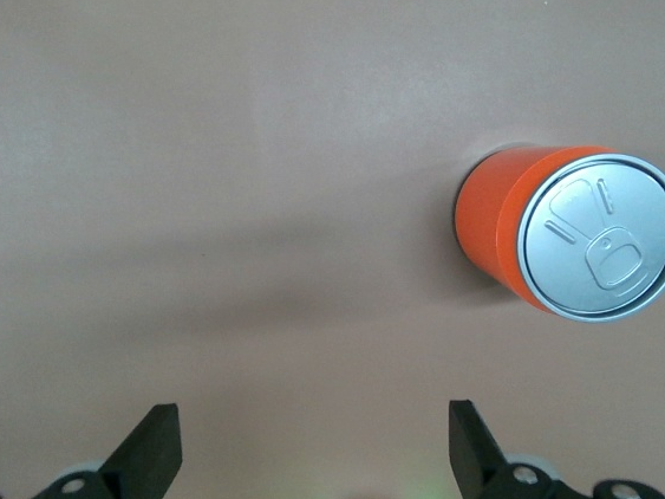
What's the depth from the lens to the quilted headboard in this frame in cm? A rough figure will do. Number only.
quilted headboard not found
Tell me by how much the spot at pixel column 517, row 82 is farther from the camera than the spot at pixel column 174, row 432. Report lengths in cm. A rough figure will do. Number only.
44
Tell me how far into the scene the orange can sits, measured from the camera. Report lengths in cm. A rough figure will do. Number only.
43
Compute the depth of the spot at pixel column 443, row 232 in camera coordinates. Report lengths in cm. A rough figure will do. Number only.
63
